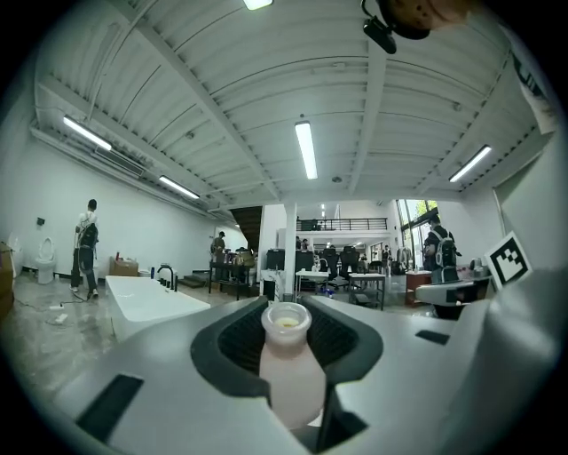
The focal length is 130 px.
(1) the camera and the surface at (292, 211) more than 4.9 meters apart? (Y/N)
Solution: N
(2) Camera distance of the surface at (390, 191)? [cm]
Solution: About 303.9 centimeters
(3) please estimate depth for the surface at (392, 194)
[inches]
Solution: About 118.5 inches
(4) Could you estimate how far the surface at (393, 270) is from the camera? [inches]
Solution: About 250.0 inches
